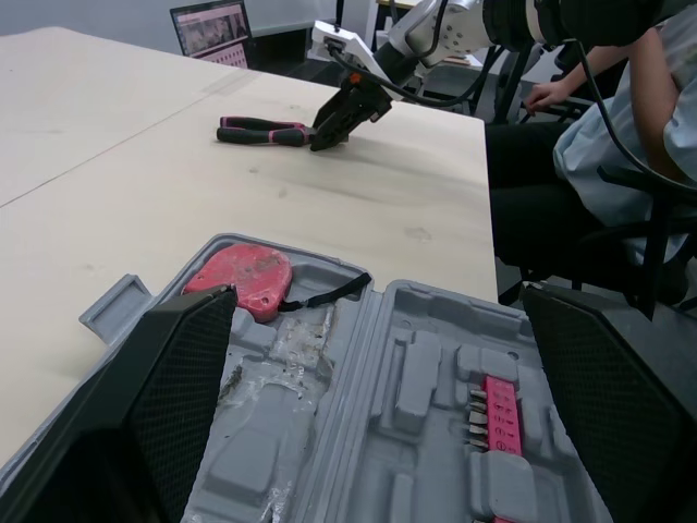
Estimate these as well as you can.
Is it point (x=321, y=165) or point (x=586, y=373) that's farther from the camera?

Point (x=321, y=165)

closer to camera: point (x=40, y=389) or point (x=331, y=269)?

Point (x=40, y=389)

Find the distance between point (x=40, y=389) and point (x=88, y=366).

24 mm

Is point (x=205, y=149) nearer to the point the photo was taken from than point (x=88, y=366)?

No

Please compute the straight-line distance between point (x=331, y=269) and point (x=205, y=149).

268 mm

Give me the range from the camera to point (x=65, y=336).

255 mm

I need the actual distance from point (x=321, y=165) to point (x=65, y=336), not the on-screen one.

311 mm

